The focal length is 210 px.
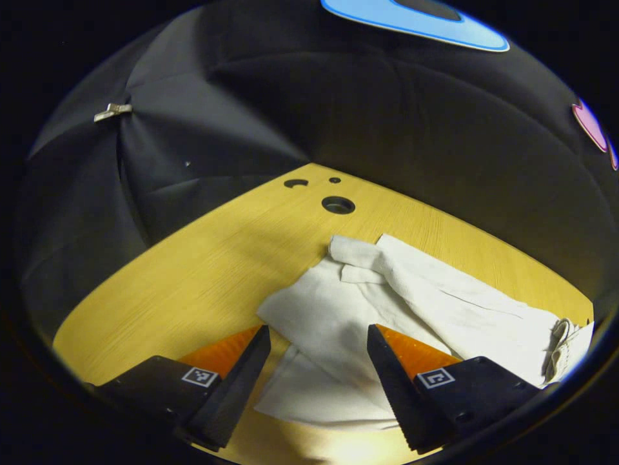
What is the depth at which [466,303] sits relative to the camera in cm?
16.4

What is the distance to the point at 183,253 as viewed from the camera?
22.2 cm

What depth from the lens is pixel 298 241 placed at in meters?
0.25

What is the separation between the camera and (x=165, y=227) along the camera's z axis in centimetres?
47.9

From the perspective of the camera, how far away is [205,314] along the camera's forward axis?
0.16 m

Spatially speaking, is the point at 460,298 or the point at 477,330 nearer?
the point at 477,330

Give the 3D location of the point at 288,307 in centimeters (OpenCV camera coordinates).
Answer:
(-2.0, 7.6, 17.5)

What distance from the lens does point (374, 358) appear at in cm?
11.3

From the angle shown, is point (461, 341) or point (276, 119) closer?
point (461, 341)

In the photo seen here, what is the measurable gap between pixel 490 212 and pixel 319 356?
367 millimetres

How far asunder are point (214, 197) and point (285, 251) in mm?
329

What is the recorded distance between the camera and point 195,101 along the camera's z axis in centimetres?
30.3

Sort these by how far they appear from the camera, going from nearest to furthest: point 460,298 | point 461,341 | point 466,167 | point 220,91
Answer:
point 461,341, point 460,298, point 466,167, point 220,91

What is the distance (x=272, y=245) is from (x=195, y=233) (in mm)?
114

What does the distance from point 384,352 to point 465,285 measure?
166mm

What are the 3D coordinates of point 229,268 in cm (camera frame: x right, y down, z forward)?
(-8.7, 4.4, 20.9)

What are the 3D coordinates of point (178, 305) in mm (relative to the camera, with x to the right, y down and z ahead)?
(-133, 82, 166)

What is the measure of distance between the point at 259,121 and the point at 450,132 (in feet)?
1.15

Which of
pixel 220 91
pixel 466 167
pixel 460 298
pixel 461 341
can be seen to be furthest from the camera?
pixel 220 91

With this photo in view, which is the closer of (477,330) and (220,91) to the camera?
(477,330)

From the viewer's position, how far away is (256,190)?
0.35m

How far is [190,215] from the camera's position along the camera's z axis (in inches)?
18.61

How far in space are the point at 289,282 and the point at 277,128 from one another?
1.149ft
